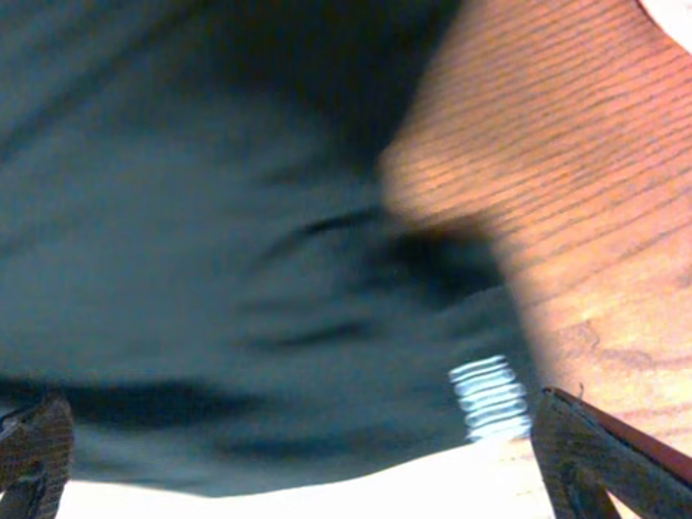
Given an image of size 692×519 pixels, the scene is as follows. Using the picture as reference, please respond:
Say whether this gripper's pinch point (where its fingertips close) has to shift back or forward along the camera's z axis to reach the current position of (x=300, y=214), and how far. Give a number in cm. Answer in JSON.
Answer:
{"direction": "forward", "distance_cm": 11.4}

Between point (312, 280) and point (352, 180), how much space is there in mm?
48

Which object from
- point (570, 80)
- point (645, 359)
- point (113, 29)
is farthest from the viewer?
point (645, 359)

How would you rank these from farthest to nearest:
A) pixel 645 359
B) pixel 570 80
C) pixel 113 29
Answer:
pixel 645 359 > pixel 570 80 > pixel 113 29

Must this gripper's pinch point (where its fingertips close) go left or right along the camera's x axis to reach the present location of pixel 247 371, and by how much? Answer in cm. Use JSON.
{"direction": "left", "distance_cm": 3.7}

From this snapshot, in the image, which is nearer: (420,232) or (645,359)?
(420,232)

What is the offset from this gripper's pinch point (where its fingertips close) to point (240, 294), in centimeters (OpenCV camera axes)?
(-3.9, -1.8, 11.7)

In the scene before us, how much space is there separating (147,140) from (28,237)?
0.071 meters

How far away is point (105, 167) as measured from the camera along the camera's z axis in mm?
196

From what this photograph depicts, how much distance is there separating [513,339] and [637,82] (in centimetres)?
12.4

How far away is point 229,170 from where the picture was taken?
7.96 inches

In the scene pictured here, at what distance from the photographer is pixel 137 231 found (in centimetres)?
20.2

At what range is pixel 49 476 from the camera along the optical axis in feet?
0.269

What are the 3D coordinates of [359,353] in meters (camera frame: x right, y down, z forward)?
(0.006, 0.044, 0.221)

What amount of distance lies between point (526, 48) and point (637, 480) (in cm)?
18.5

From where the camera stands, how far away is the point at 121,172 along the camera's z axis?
0.648 ft

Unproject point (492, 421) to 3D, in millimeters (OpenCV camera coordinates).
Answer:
(70, 78, 233)

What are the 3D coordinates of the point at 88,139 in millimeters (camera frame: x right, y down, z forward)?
(-113, -53, 194)

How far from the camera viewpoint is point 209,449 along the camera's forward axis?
0.727 feet

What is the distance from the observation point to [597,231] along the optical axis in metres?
0.222

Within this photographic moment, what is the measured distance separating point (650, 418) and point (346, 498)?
0.499 ft

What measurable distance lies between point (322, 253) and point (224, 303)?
0.166ft

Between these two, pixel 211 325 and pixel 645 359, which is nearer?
pixel 211 325

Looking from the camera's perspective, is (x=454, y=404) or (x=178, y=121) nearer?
(x=178, y=121)

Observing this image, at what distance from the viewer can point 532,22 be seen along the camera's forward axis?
0.672 ft

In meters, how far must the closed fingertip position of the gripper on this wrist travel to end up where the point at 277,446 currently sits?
0.144

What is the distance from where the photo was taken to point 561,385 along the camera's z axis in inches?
9.18
